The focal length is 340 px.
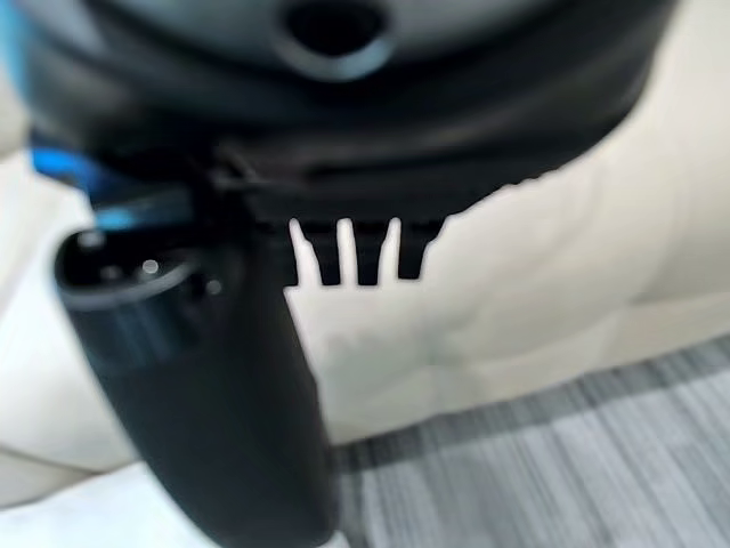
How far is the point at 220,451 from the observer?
0.271 feet

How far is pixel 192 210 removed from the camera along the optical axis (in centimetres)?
6.1

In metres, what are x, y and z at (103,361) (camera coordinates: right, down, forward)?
(-0.048, 0.014, 0.064)

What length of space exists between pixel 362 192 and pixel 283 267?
4.3cm

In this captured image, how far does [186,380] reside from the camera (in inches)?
2.76

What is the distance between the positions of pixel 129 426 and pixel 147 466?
0.56 inches

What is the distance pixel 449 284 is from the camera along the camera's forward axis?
245 millimetres

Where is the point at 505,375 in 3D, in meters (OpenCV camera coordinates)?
(0.150, 0.093, 0.365)

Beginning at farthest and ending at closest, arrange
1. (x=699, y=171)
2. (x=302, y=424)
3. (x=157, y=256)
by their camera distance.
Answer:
(x=699, y=171) → (x=302, y=424) → (x=157, y=256)

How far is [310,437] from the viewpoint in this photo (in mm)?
99

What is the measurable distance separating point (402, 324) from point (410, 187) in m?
0.20

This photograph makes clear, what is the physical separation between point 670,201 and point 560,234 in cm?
7.5

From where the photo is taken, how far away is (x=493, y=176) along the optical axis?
0.06m

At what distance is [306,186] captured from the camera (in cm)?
6.3

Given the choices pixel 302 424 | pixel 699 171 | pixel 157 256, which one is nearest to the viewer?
pixel 157 256

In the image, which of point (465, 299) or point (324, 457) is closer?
point (324, 457)

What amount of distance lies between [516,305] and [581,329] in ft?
0.34

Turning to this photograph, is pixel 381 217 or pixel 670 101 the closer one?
pixel 381 217

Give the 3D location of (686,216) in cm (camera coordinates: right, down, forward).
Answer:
(22.2, -4.9, 23.6)

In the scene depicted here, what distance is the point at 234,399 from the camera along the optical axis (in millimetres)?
77

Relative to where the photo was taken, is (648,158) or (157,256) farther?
(648,158)

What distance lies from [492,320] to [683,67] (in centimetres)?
21.6

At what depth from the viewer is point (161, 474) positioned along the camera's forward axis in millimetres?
82
